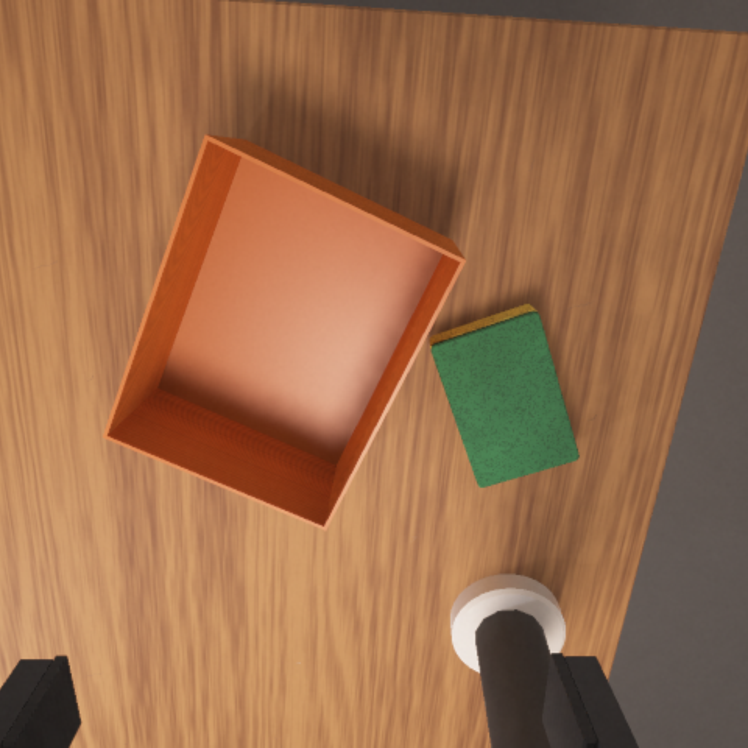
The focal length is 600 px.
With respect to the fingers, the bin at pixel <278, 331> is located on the left.
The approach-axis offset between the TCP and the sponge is 27.8 centimetres.
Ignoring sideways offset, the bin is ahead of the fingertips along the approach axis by 31.0 centimetres.
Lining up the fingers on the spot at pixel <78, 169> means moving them 17.3 centimetres to the left and 9.2 centimetres up.
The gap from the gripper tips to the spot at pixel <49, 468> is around 41.8 centimetres.
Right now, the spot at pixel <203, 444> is 29.3 centimetres from the gripper tips.
